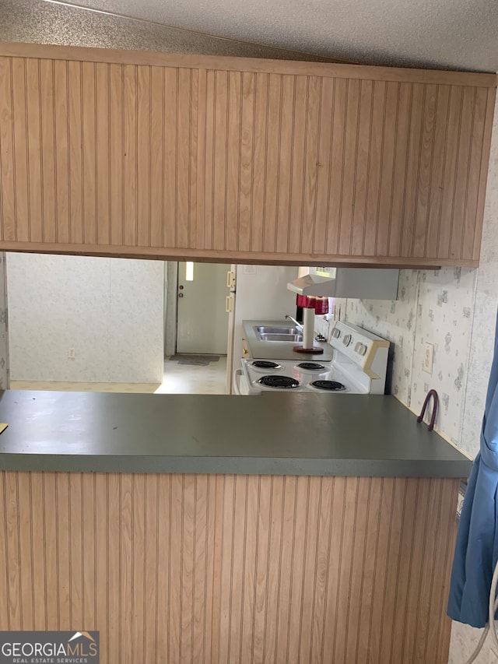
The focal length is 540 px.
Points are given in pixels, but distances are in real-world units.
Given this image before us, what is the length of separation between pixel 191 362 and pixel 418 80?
577cm

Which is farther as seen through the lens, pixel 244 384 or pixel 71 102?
pixel 244 384

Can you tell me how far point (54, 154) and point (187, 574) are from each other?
140cm

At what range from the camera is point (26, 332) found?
5.75 meters

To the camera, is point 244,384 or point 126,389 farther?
point 126,389

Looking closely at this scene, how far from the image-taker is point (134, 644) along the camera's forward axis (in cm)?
179

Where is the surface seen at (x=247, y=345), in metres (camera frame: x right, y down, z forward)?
(-0.01, 0.09, 3.65)

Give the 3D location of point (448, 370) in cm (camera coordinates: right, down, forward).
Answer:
(69, 13, 184)

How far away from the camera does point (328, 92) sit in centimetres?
167

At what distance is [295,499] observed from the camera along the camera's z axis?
1.72m

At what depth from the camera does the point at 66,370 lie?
19.1ft

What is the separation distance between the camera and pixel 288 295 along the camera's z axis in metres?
4.86

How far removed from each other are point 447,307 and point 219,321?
19.0 ft

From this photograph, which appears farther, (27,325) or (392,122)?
(27,325)

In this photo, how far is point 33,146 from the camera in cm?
164

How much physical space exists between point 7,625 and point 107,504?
1.81ft

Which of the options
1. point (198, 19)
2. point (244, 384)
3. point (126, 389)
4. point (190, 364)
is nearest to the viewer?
point (198, 19)

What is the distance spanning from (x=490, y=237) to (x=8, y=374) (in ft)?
6.82

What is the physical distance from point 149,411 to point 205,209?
0.82 meters

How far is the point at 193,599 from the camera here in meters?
1.78

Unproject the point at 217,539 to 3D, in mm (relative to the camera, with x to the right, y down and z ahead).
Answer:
(-103, 675, 1748)

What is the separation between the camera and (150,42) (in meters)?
1.83

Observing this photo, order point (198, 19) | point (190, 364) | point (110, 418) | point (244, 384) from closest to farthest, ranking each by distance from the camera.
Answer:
1. point (198, 19)
2. point (110, 418)
3. point (244, 384)
4. point (190, 364)
